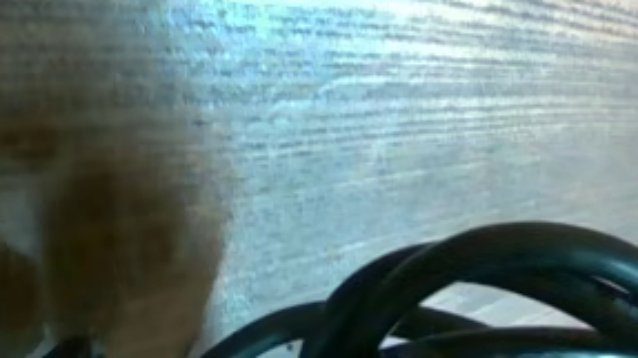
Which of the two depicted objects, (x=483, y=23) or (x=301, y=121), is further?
(x=483, y=23)

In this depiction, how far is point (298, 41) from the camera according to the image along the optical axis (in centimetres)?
11.0

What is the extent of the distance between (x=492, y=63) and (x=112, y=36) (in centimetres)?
9.5

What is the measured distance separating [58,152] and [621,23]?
0.538 feet

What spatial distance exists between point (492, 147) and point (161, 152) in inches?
3.82

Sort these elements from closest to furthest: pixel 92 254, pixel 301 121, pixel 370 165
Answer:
pixel 92 254 < pixel 301 121 < pixel 370 165

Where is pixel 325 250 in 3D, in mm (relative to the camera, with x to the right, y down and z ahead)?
(1, 13, 141)

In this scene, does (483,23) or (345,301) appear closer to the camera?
(345,301)

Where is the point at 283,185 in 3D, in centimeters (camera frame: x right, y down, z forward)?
(-0.6, 0.1, 12.3)

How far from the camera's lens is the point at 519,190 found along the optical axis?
196 millimetres

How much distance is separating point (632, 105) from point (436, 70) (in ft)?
0.386

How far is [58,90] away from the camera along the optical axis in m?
0.084

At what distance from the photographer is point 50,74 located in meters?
0.082

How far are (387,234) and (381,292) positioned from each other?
5.4cm

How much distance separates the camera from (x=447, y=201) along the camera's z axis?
0.557ft

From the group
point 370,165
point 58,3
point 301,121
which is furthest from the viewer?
point 370,165

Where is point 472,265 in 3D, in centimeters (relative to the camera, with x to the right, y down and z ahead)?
(2.0, 1.1, 9.7)

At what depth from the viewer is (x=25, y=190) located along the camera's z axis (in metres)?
0.086

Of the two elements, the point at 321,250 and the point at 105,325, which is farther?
the point at 321,250

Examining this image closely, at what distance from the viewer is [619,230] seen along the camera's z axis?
28.1 centimetres

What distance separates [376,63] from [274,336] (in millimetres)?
50

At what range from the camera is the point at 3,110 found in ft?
0.261

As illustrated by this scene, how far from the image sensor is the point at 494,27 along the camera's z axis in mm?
151
